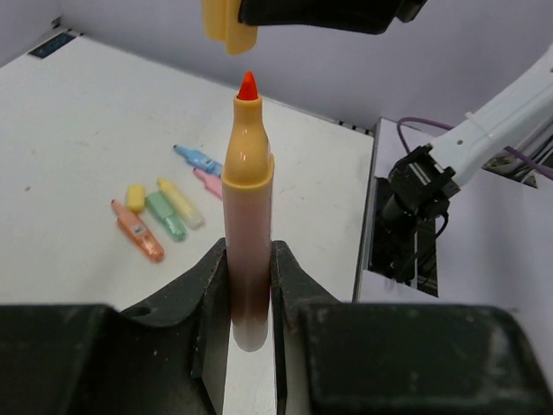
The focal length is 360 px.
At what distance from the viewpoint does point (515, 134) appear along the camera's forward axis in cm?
42.5

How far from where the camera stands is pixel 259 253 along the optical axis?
0.114 m

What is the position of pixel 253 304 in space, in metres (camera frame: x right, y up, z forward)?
(-0.008, -0.035, 0.127)

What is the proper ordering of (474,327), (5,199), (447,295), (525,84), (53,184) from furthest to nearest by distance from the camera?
(447,295) → (53,184) → (5,199) → (525,84) → (474,327)

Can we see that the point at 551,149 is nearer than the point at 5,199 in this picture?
No

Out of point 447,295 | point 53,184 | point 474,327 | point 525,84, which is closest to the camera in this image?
point 474,327

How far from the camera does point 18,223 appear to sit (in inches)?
17.69

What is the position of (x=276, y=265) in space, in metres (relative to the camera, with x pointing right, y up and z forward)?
(0.000, -0.018, 0.111)

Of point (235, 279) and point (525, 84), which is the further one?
point (525, 84)

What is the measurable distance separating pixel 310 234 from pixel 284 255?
43.2 cm

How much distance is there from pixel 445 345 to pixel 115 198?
0.538 metres

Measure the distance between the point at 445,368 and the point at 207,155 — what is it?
0.594 meters

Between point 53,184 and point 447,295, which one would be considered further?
point 447,295

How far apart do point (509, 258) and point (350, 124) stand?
1.325 feet

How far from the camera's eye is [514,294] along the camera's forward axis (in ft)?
1.884

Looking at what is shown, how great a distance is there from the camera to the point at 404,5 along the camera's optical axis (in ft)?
0.553

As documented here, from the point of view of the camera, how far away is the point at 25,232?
44.5 cm

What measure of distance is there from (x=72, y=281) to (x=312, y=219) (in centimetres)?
34.7

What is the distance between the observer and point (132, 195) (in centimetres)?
49.7

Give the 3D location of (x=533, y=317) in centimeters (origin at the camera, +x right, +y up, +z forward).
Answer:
(39.9, -17.0, 55.6)

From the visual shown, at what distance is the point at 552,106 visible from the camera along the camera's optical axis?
0.400m

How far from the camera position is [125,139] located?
582mm

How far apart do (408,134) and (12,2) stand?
819 millimetres
